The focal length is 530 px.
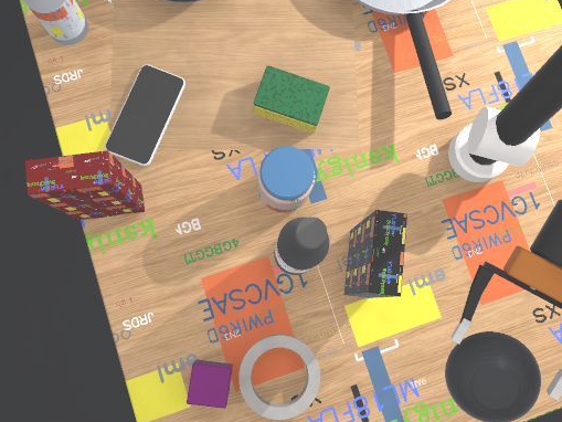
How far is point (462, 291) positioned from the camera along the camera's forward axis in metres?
0.755

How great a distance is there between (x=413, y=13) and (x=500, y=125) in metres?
0.231

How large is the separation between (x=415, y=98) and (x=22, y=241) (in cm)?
121.1

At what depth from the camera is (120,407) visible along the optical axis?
1467 mm

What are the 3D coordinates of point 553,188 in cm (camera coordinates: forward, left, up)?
(78.7, -40.8, 3.4)

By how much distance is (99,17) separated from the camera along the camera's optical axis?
80.1cm

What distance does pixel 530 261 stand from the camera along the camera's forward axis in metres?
0.508

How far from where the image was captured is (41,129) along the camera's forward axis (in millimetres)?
1589

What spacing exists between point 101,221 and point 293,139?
294 millimetres

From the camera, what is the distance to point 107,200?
2.144ft

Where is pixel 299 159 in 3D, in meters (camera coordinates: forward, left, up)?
(0.678, -0.024, 0.065)

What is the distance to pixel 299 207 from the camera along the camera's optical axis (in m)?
0.753

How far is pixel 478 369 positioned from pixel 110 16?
69.0 centimetres

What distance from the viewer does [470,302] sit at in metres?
0.538

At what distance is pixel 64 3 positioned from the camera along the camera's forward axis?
70.9cm

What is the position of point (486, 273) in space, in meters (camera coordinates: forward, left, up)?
(0.532, -0.207, -0.063)
